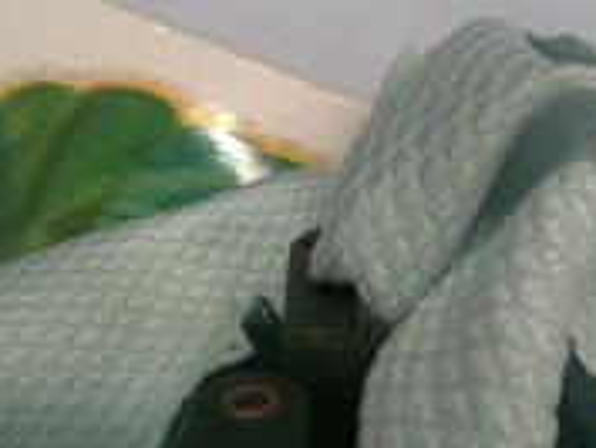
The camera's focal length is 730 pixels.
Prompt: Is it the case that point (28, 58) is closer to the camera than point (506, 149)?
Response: No

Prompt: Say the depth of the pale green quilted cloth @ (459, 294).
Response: 3.1 inches

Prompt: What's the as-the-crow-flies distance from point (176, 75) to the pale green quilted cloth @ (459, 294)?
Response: 3.2 inches

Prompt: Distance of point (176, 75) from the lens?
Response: 5.5 inches

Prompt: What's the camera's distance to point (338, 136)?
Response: 5.2 inches

